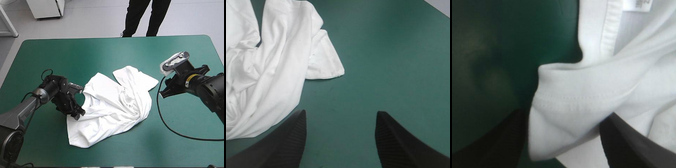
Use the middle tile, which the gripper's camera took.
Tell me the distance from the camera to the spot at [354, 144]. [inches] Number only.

14.7

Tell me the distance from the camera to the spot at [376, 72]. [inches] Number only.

17.0

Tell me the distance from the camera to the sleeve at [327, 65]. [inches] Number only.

15.6

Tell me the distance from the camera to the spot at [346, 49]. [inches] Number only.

16.8

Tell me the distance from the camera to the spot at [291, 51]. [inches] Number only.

13.8

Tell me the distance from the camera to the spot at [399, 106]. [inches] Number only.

16.7

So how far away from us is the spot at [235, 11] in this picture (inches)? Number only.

14.3

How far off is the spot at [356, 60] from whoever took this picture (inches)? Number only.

16.8

